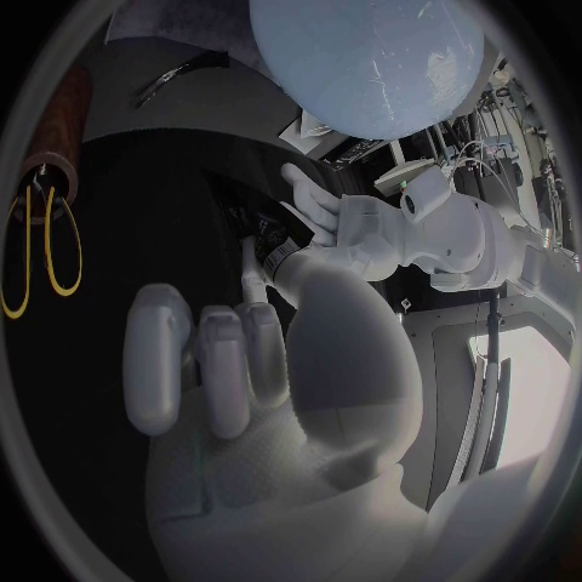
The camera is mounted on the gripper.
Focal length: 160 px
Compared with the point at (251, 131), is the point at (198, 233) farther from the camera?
Yes

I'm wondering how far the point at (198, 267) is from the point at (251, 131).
~0.354 m

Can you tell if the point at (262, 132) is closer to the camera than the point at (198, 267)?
Yes

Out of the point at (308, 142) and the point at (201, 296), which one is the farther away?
The point at (201, 296)

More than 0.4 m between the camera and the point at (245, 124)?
No

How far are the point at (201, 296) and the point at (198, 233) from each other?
~0.166 m

